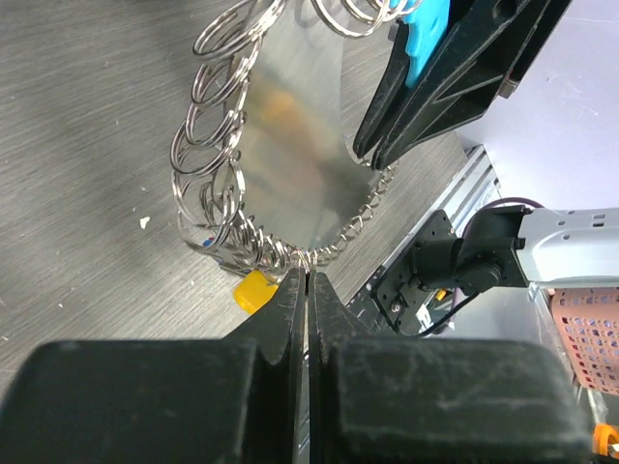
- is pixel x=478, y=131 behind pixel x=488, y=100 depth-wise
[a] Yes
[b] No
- [a]
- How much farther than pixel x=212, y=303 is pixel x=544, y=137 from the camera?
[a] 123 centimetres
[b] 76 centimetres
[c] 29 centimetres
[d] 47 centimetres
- [c]
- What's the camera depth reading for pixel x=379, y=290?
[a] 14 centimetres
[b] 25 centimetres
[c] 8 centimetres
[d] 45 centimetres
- [d]
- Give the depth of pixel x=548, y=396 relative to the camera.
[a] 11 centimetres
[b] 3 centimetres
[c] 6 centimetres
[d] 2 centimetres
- [b]
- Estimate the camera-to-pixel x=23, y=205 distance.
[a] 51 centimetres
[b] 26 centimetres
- [b]
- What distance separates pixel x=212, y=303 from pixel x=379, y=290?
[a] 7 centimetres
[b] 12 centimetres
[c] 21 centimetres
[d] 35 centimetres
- [c]
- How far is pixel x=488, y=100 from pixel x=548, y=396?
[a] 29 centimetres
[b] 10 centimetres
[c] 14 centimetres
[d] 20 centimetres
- [d]
